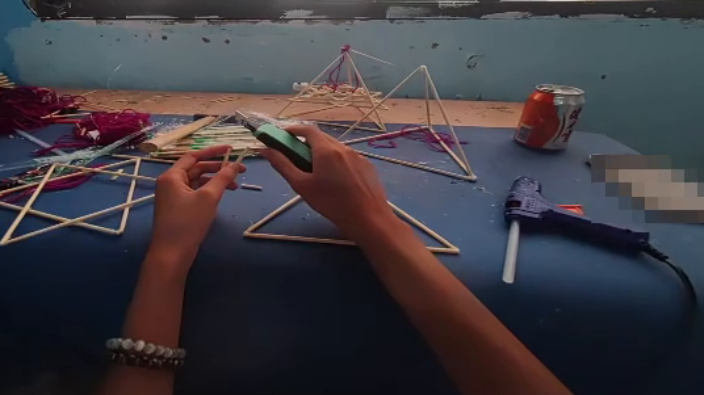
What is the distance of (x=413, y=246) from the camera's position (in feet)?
1.270

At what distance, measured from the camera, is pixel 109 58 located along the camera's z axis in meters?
0.803

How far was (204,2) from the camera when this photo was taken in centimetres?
73.5

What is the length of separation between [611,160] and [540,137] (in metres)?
0.090

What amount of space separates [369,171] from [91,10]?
818 mm

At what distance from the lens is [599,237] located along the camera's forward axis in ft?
1.519

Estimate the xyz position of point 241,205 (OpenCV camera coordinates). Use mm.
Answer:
(-121, 14, 467)

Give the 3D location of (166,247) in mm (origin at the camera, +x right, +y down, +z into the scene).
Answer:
(-148, 55, 340)

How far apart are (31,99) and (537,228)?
78.1 centimetres

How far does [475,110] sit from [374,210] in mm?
553

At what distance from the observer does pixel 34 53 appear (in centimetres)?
79.3

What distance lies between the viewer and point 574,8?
0.840 m

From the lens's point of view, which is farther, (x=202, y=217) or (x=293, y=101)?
(x=293, y=101)

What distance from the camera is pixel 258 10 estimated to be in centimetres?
76.4

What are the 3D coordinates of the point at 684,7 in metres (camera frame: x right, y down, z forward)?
(0.623, -0.479, 0.858)

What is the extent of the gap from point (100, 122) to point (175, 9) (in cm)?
42.2

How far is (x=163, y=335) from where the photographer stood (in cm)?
34.0

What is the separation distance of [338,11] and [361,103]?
1.016 ft

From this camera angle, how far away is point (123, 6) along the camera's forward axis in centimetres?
72.9
